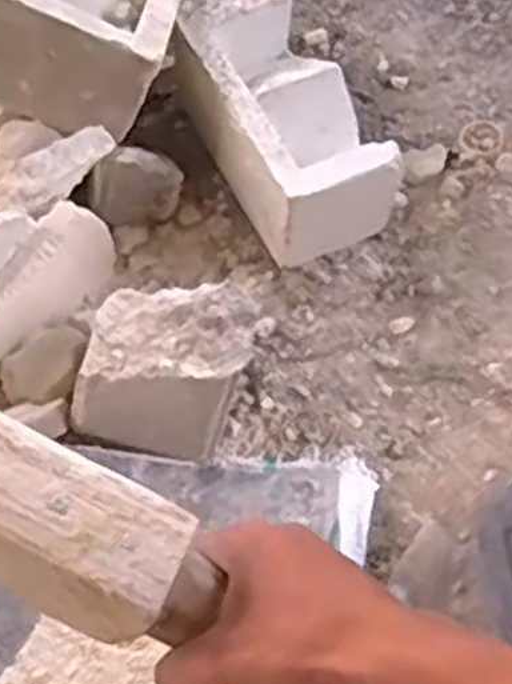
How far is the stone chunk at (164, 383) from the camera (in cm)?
69.7
